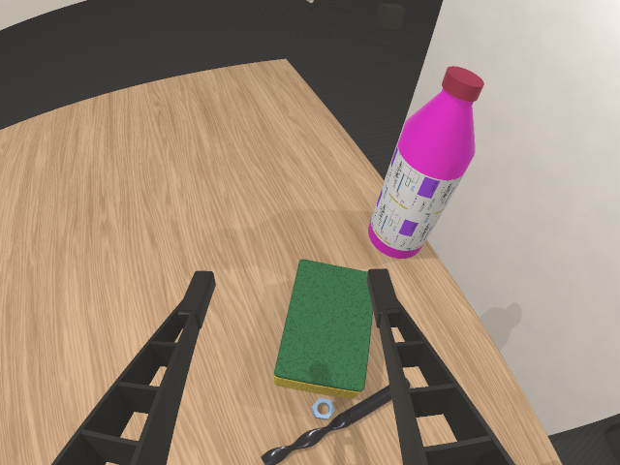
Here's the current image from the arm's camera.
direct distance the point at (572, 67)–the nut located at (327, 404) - 60.0 cm
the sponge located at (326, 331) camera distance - 26.9 cm
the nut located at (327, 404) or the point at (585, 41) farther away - The point at (585, 41)
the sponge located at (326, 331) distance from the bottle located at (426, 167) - 15.0 cm
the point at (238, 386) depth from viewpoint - 27.0 cm
